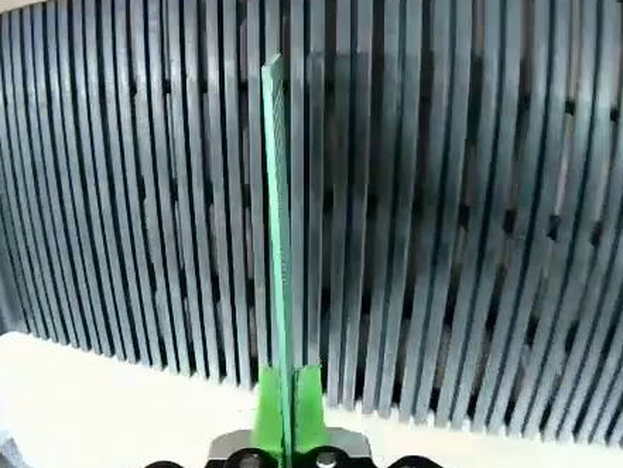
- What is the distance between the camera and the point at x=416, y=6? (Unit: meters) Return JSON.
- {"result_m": 0.154}
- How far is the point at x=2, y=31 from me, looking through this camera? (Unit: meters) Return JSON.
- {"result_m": 0.200}
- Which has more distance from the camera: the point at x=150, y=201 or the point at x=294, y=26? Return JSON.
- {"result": "point at x=150, y=201"}
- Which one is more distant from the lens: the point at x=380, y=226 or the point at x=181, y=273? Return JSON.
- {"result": "point at x=181, y=273"}
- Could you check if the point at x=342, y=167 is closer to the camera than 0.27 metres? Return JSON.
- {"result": true}
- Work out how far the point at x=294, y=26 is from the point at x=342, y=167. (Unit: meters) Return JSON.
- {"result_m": 0.053}
